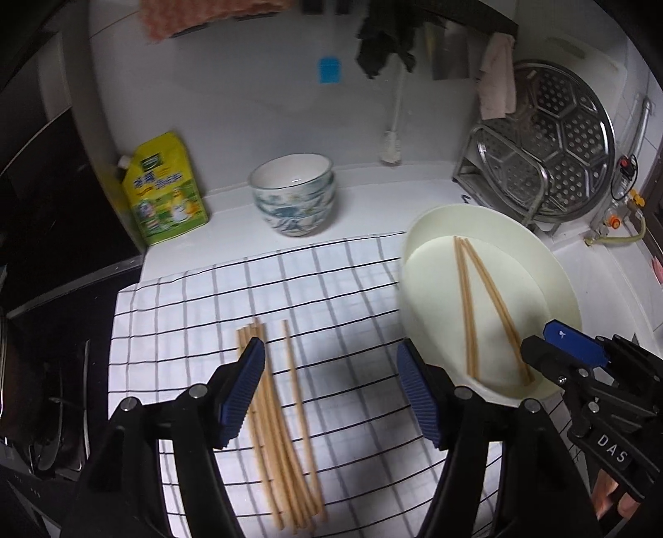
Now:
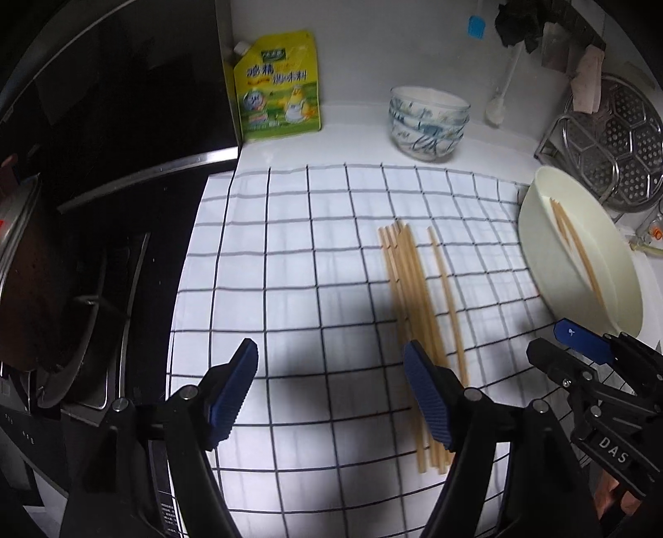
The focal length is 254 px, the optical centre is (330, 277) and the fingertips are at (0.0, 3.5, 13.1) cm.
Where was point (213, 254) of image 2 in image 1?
[124, 363]
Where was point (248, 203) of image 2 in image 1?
[144, 317]
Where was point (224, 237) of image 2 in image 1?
[131, 348]
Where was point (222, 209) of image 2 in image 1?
[128, 323]
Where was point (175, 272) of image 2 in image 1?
[105, 377]
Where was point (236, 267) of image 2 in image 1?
[139, 373]
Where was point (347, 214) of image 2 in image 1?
[212, 320]
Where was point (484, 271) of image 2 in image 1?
[344, 354]
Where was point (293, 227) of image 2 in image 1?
[174, 336]
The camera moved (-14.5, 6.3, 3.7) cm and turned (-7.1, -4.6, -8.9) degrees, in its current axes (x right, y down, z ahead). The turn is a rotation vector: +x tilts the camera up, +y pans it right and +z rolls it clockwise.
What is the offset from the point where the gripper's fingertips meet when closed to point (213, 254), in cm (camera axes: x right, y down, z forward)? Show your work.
In image 1: (124, 363)
Lens distortion: too large to triangulate
Depth by eye ≈ 22.9 cm
Right of the camera ≈ -11.5 cm
Down from the camera ≈ -2.3 cm
From the fingertips = (right, down, depth) - fingertips = (-11.5, -2.3, 22.9) - (0.0, 3.5, 13.1) = (-11.5, -5.8, 9.8) cm
Would the fingertips close on that exact spot? no
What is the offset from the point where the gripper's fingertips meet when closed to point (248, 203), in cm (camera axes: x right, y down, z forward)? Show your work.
In image 1: (144, 317)
Lens distortion: too large to triangulate
Depth by eye ≈ 26.3 cm
Right of the camera ≈ -9.2 cm
Down from the camera ≈ -8.2 cm
From the fingertips = (right, down, depth) - fingertips = (-9.2, -8.2, 26.3) - (0.0, 3.5, 13.1) = (-9.2, -11.7, 13.2) cm
Would the fingertips close on that exact spot? no
